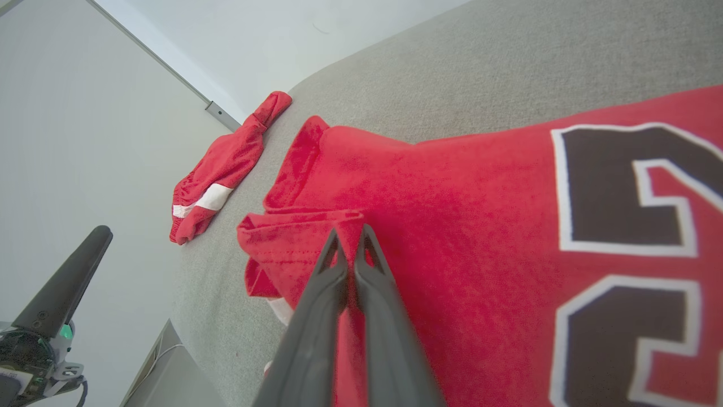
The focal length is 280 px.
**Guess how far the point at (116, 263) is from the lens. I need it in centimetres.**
around 83.2 cm

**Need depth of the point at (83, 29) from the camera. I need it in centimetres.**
around 74.7 cm

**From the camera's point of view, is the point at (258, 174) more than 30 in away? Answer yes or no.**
no

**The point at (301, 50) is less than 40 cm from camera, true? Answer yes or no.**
no

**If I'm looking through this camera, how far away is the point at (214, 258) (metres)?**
around 0.329 m

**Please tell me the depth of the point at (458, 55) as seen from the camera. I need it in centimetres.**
around 21.7 cm

